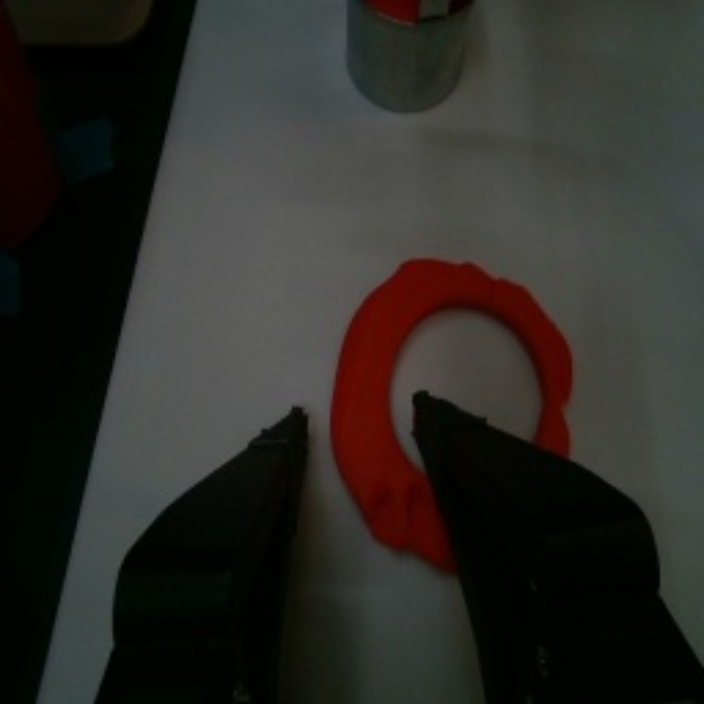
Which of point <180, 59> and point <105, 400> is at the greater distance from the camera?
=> point <180, 59>
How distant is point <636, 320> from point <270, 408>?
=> approximately 134mm
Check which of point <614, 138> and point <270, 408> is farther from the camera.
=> point <614, 138>
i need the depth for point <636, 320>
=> approximately 156mm
